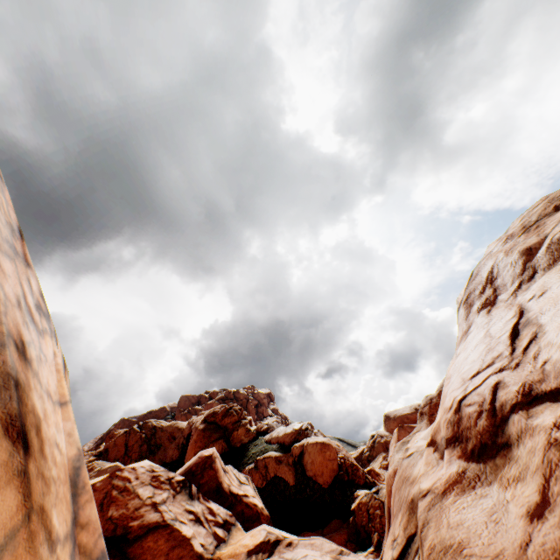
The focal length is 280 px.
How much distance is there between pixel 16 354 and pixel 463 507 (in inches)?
311

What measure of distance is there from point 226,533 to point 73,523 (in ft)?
45.4

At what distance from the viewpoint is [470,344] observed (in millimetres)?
9945

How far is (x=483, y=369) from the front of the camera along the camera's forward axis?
24.9 feet

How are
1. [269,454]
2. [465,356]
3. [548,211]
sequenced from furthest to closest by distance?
1. [269,454]
2. [548,211]
3. [465,356]

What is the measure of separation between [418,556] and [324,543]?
688 cm

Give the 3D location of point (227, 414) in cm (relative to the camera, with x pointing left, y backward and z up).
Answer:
(1008, -5419, -2599)

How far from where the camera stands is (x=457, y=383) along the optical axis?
8.25 metres

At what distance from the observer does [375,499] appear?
93.8ft

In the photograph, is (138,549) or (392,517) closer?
(392,517)

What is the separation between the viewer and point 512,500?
4.73m

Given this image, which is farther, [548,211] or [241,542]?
[241,542]

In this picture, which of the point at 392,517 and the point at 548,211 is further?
the point at 548,211

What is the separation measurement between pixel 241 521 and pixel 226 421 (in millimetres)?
38726

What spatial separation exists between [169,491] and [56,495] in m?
13.9

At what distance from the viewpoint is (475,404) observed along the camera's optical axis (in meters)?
6.63

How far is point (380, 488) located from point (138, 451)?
5141cm

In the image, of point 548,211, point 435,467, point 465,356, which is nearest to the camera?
point 435,467

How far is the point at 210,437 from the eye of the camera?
2025 inches

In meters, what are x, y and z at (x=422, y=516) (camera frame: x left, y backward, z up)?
(-3.09, -6.09, -5.14)

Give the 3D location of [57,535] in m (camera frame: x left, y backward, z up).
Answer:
(2.56, -3.21, -2.93)

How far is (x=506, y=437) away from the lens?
5543 mm

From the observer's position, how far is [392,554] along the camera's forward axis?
7.17 meters
